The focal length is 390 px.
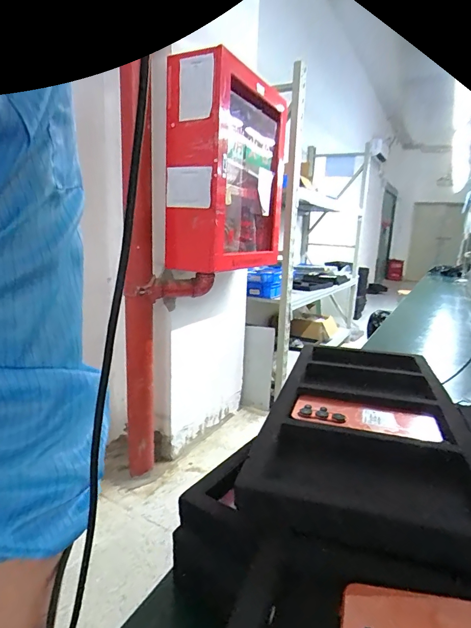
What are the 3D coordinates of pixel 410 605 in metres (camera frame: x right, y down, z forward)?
(0.119, 0.198, 0.263)

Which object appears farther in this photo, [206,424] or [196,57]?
[206,424]

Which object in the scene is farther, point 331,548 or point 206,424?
point 206,424

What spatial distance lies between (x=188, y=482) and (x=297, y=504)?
4.915 ft

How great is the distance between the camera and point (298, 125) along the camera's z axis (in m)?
2.10

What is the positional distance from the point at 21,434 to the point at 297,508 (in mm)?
221

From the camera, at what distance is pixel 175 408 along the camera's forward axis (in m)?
1.91

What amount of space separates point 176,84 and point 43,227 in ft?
4.50

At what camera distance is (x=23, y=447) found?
0.837ft

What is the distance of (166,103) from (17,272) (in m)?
1.43

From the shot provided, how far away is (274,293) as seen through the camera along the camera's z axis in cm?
237.7

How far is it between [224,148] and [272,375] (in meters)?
1.46

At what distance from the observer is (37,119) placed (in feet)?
0.73

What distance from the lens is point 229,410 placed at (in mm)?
2280

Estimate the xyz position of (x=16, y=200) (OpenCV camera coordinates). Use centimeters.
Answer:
(-13.1, -6.8, 23.1)

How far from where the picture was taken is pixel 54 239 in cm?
25.7

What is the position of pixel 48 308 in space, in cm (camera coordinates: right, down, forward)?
(-12.6, -0.4, 26.2)

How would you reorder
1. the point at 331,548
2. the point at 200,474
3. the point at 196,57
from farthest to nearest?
the point at 200,474, the point at 196,57, the point at 331,548

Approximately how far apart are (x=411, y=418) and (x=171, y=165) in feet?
4.23

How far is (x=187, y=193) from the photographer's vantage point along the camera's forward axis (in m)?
1.49

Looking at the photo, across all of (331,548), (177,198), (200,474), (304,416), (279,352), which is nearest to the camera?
(331,548)

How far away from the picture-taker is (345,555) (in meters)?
0.30

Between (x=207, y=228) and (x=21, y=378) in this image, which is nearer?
(x=21, y=378)
